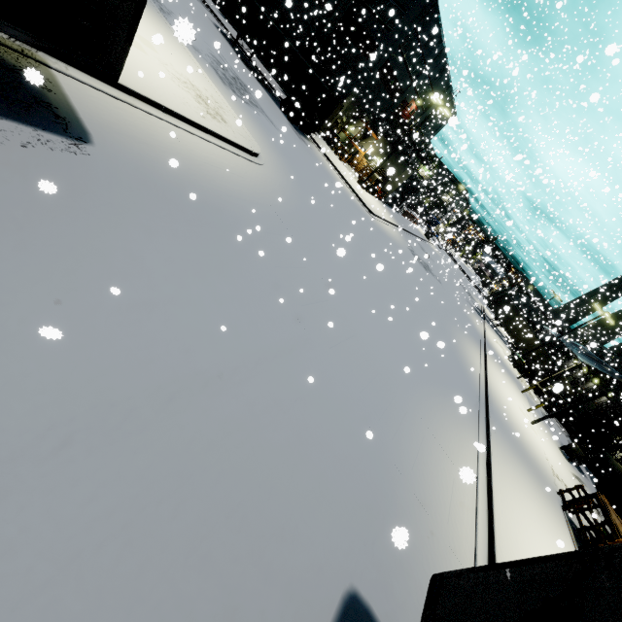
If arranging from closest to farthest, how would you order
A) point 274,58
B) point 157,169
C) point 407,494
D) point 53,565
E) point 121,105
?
point 53,565, point 407,494, point 157,169, point 121,105, point 274,58

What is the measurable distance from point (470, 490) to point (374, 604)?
6.10m

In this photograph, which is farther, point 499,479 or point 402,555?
point 499,479

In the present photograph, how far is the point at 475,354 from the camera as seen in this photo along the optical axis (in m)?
23.7

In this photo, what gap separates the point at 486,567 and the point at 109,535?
4.09 metres

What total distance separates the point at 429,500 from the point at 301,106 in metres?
28.8

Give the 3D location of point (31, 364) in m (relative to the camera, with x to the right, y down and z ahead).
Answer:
(-3.11, 0.60, 3.46)

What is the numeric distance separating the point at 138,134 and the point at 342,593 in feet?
34.5

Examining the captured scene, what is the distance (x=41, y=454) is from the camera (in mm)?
3090

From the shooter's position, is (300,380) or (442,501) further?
(442,501)

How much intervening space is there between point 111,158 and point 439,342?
24.7 feet

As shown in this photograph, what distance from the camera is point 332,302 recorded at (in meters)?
10.4

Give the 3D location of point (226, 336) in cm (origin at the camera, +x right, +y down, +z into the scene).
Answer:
(-160, 49, 592)

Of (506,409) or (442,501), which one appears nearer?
(442,501)

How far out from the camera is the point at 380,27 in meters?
29.8

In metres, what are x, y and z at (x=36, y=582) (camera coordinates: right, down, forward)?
(-2.30, 2.27, 2.60)

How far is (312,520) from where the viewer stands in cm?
485

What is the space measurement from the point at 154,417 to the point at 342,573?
364 cm

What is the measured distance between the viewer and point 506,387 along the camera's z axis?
75.9 ft

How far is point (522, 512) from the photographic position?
1052 centimetres

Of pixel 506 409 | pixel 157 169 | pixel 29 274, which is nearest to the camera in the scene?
pixel 29 274

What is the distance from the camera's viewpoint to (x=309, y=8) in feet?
108

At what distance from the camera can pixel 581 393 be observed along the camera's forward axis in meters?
40.0
